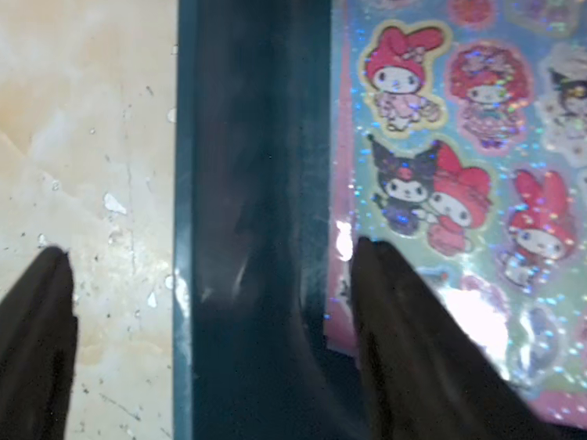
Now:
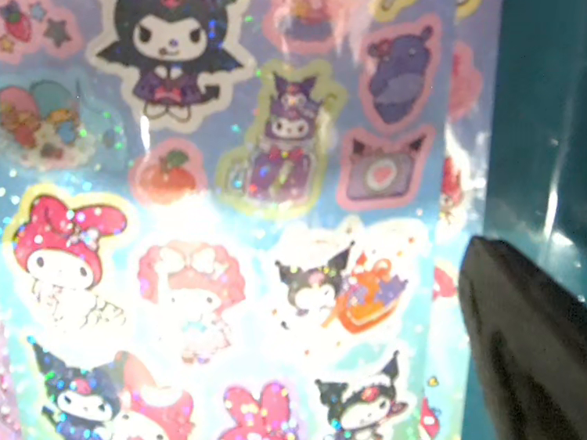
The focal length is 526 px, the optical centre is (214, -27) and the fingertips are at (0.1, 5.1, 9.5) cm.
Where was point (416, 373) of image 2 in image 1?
out of view
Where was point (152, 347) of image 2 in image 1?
[459, 134]
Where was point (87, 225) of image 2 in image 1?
[416, 44]
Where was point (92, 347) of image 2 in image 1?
[415, 138]
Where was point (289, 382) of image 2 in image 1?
[565, 173]
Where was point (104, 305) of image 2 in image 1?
[425, 104]
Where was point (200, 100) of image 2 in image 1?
out of view
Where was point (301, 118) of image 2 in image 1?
out of view
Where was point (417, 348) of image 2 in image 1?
out of view
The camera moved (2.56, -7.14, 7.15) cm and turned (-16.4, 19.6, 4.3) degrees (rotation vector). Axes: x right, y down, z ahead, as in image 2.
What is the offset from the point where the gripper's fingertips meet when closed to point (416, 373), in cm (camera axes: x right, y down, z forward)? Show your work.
Same point in image 1: out of view, so can't triangulate
Depth ≈ 10.4 cm
Right of the camera ≈ 4.0 cm
Down from the camera ≈ 7.4 cm
From the fingertips = (right, down, depth) - fingertips = (4.0, 7.4, 10.4) - (0.1, 5.1, 9.5) = (3.9, 2.3, 0.9) cm
Between the fingers? no
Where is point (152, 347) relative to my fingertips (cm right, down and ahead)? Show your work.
Same point in image 1: (459, 134)
Lens distortion: small
Without the rotation = (459, 134) rotated by (16.4, -19.6, -4.3) degrees = (262, -40)
Disparity in y = -40 - 347 = -387 px
Pixels from centre = -40 - (-27) = -13 px
Depth = (focal length * move down - pixels from centre * move ahead) / disparity = (526 * (-7.14) - (-13) * 7.15) / (-387) = (-3755.64 - (-92.95)) / (-387) = -3662.69 / (-387) = 9.5 cm
Right of the camera ≈ -1.1 cm
Down from the camera ≈ 6.3 cm
From the fingertips = (right, down, depth) - fingertips = (-1.1, 6.3, 9.5) - (0.1, 5.1, 9.5) = (-1.2, 1.2, 0.0) cm
Between the fingers? maybe
